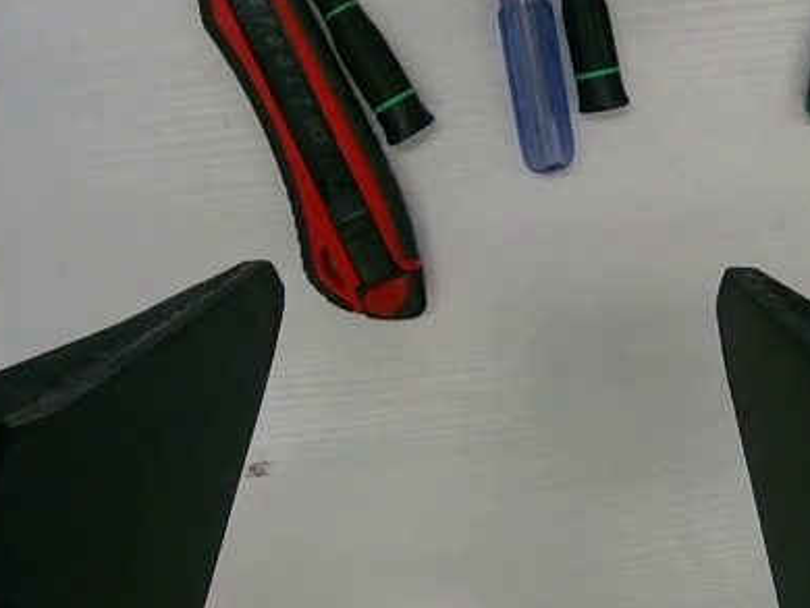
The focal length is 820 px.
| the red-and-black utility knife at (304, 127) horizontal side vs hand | Left. |
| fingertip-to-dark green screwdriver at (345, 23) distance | 14.8 centimeters. |
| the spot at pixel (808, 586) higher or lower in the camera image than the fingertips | Lower. |
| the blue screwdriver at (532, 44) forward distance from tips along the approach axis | 13.0 centimeters. |
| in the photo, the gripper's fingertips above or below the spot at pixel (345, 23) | Below. |
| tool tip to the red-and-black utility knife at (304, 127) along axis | 10.6 centimeters. |
